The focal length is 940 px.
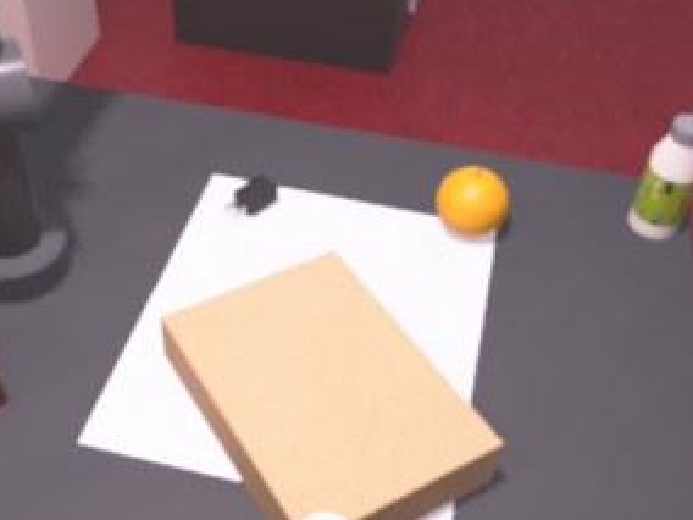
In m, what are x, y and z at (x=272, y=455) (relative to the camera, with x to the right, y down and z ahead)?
(-0.050, 0.132, 0.629)

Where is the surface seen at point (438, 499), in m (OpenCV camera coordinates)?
(0.063, 0.166, 0.651)

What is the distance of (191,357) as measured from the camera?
0.685 meters

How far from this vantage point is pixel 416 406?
0.668 metres

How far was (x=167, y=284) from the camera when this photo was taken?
802mm

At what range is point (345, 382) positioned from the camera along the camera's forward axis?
679 mm

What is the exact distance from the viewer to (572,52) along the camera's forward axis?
7.894 feet

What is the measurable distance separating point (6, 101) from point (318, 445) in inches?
12.92

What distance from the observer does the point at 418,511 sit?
2.119ft

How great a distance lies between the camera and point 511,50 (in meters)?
2.396

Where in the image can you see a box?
[328,401]

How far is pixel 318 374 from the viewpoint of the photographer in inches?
26.86
